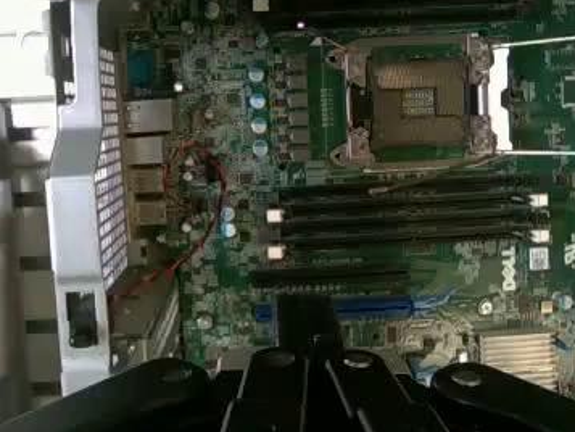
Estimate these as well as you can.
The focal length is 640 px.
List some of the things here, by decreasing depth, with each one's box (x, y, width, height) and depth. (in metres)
- blue plastic part: [254, 289, 202, 33], 0.366 m
- silver heat sink: [480, 329, 77, 61], 0.365 m
- black RAM slot: [248, 266, 161, 23], 0.364 m
- black RAM slot: [282, 221, 253, 30], 0.363 m
- black RAM slot: [280, 205, 253, 32], 0.362 m
- black RAM slot: [285, 189, 247, 30], 0.361 m
- black RAM slot: [279, 174, 262, 31], 0.360 m
- black RAM slot: [258, 0, 264, 31], 0.357 m
- blue plastic part: [126, 50, 30, 40], 0.353 m

